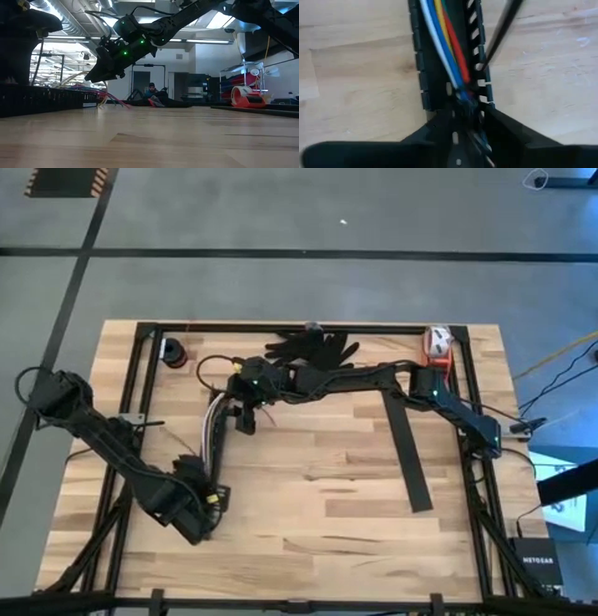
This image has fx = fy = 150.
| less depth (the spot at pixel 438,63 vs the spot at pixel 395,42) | The spot at pixel 438,63. |
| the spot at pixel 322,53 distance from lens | 13.5 cm. |
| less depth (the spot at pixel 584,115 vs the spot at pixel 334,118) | The spot at pixel 334,118. |
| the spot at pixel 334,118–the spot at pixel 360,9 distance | 10.4 cm. |
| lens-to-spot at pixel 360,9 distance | 13.8 cm. |
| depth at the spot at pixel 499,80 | 15.7 cm. |
